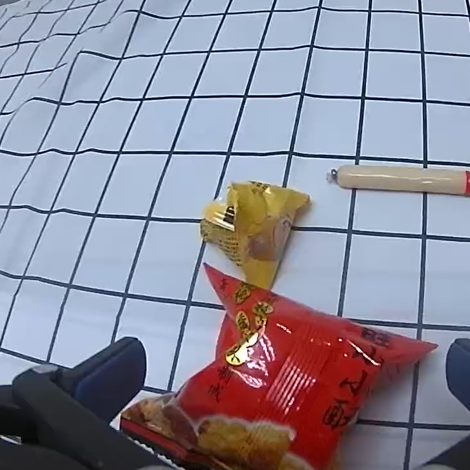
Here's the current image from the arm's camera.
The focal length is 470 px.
Q: Is the small yellow packet at (249,225) too wide to go between the gripper's fingers at their full opening of 8 cm?
1: No
2: Yes
A: 1
Q: In image coordinates, must the small yellow packet at (249,225) move up or down to reach the red chip bag at (292,374)?
1: down
2: up
A: 1
